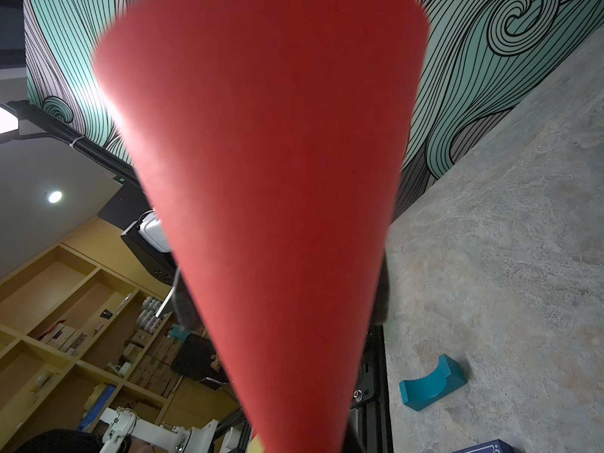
**Relative to my fingertips, how far to the side is the teal block at (424, 390) in cm?**
right: 14 cm

**The teal block at (424, 390): does the gripper go up or down in its camera picture to point straight at it?**
down

**I want to know how far the teal block at (424, 390) is from the camera. Give it in cm.**
32 cm

